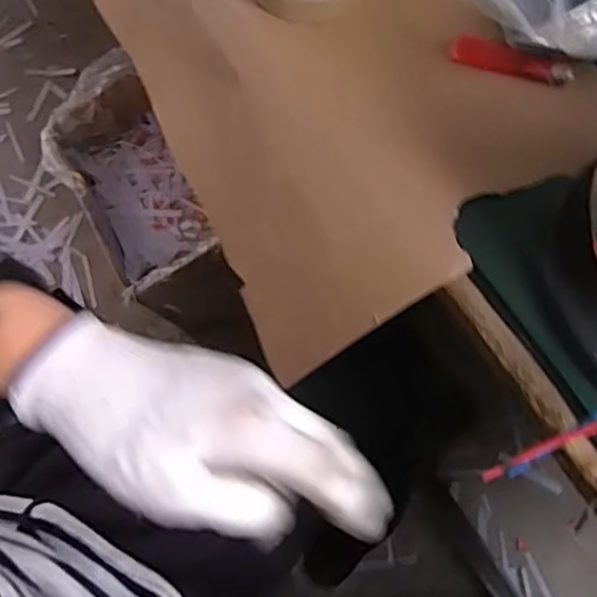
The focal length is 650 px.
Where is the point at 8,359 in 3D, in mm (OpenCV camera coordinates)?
(-115, 24, 264)

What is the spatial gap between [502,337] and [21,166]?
127.8cm

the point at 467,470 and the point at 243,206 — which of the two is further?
the point at 467,470

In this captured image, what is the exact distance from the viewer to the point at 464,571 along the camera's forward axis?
3.397 ft

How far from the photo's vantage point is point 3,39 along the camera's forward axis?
5.089 feet

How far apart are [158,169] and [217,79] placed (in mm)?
669

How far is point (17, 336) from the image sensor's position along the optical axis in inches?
10.42

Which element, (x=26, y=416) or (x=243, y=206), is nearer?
(x=26, y=416)

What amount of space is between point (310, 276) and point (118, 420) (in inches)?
8.95

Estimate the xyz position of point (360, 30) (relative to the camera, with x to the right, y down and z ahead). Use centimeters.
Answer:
(4.4, -19.1, 45.1)

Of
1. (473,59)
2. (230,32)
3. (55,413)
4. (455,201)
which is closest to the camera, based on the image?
(55,413)

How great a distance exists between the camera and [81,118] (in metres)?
1.121

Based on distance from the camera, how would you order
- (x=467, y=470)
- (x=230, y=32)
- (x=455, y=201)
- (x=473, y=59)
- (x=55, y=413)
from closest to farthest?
(x=55, y=413) → (x=455, y=201) → (x=473, y=59) → (x=230, y=32) → (x=467, y=470)

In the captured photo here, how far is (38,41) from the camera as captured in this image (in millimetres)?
1567

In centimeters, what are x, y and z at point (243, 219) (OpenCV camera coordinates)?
(-4.3, -6.3, 51.2)

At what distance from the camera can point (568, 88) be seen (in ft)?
1.438

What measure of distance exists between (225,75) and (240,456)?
1.142 feet

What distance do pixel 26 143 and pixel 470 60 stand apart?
3.945 feet

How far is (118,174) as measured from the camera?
1.156 meters

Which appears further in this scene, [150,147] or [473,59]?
[150,147]

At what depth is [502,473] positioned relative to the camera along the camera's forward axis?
14.60 inches

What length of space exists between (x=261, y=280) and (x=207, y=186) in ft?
0.338

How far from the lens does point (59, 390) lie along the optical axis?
25.7cm
